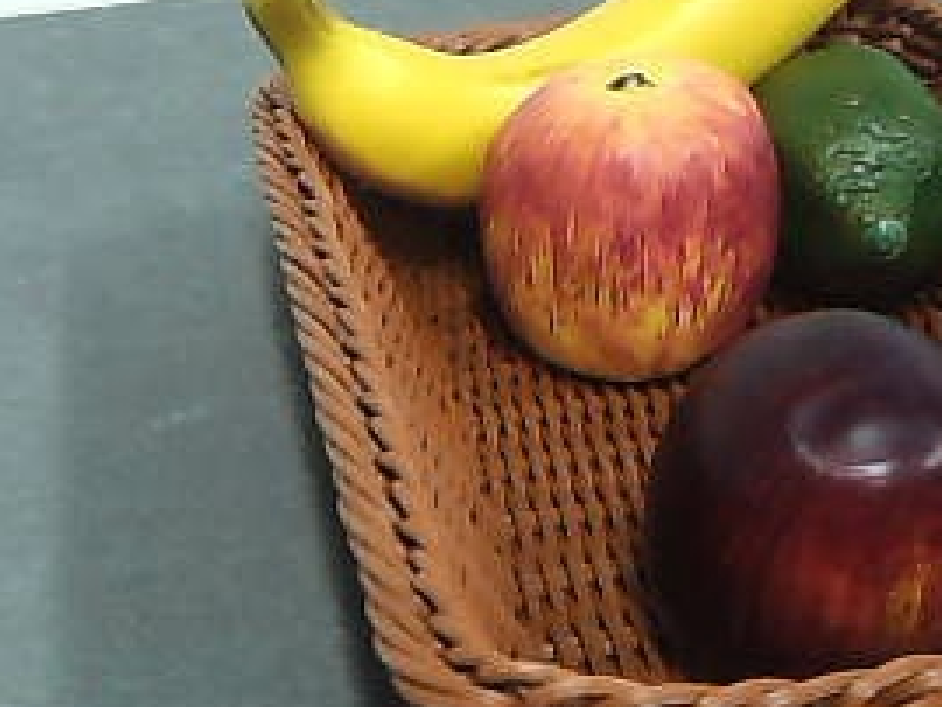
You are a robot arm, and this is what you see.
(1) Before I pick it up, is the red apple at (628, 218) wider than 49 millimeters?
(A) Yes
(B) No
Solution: (A)
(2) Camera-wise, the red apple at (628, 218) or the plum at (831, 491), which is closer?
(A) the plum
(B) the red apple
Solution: (A)
